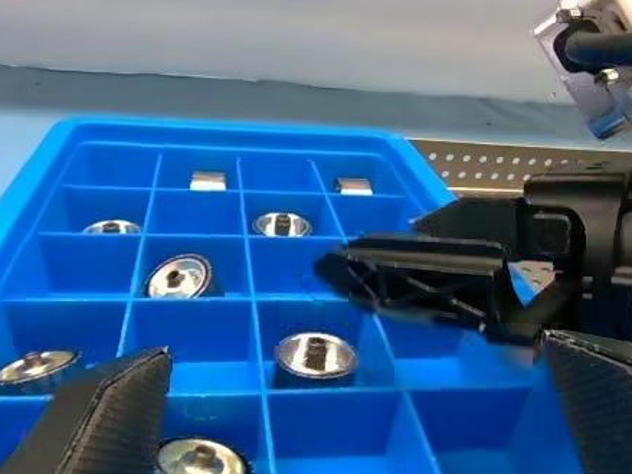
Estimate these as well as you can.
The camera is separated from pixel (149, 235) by 267 mm.
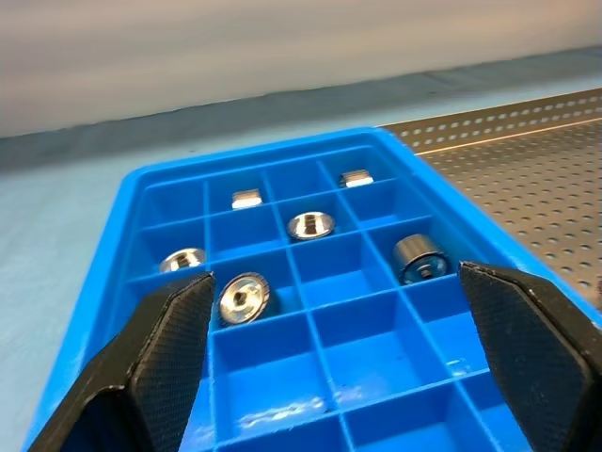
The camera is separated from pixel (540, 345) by 69 mm.
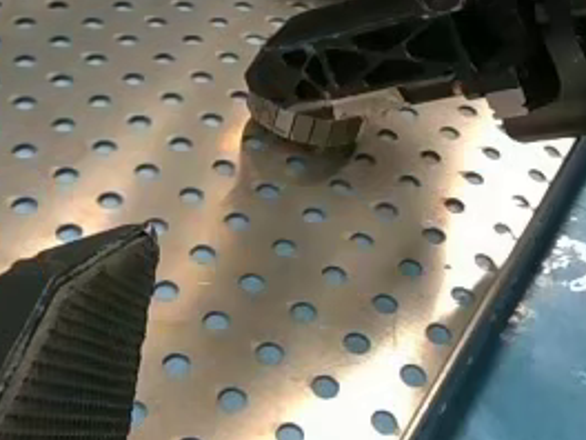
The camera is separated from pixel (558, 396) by 208 mm.
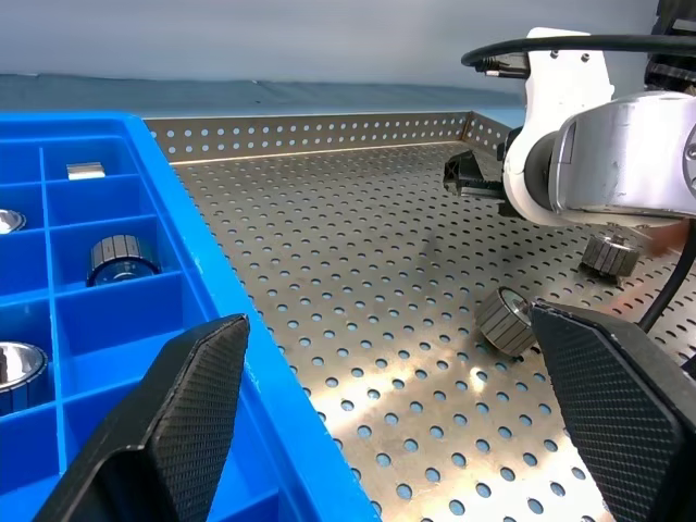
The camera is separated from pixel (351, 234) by 339 mm.
